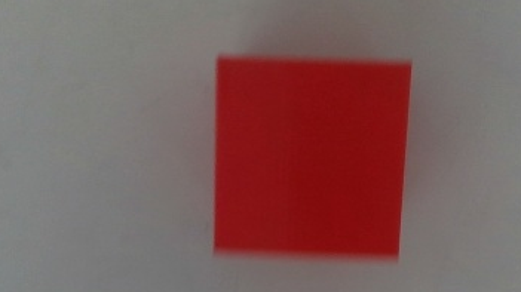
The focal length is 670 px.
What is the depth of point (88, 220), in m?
0.23
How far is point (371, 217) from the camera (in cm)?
17.5
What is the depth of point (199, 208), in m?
0.23
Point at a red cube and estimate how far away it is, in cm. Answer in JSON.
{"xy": [313, 156], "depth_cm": 17.2}
